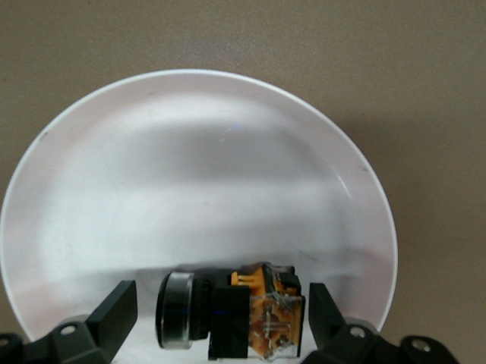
end effector centering move for the plate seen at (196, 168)	left by 1 cm, then up by 7 cm
distance camera to the plate	14 cm
